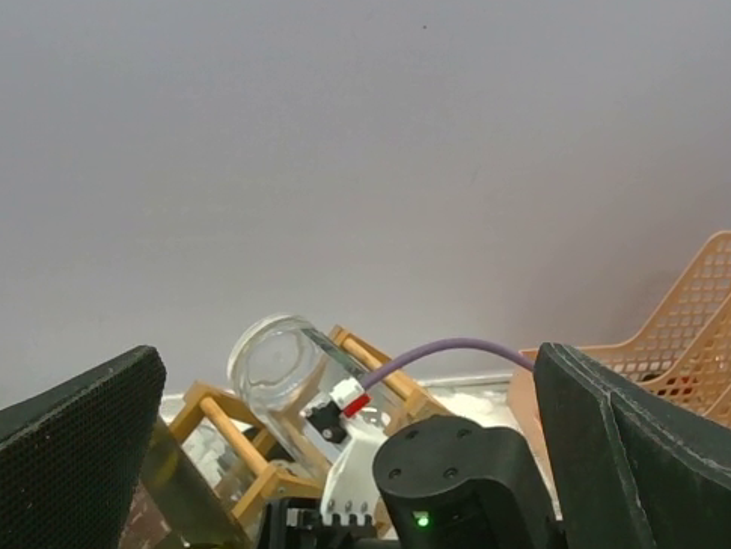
i need the depth for the surface at (166,540)
Answer: ~39.8 cm
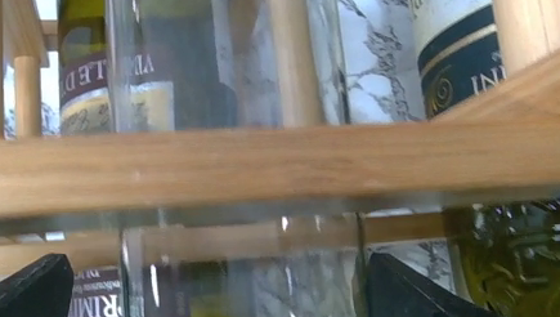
i need the depth for the surface at (30,41)
Answer: ~24.0 cm
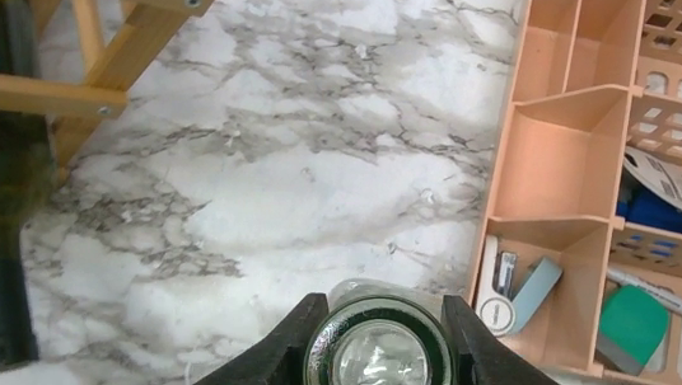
i need the depth for the surface at (43,305)
Answer: ~39.0 cm
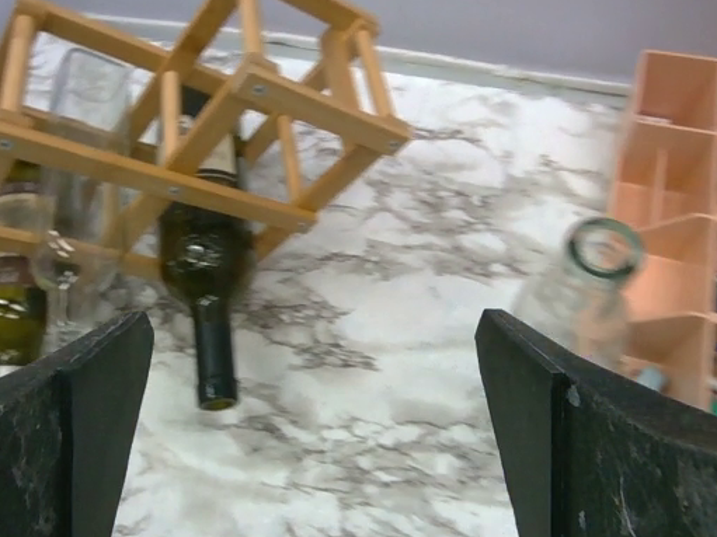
i need the depth for the surface at (253,121)
Answer: ~54.4 cm
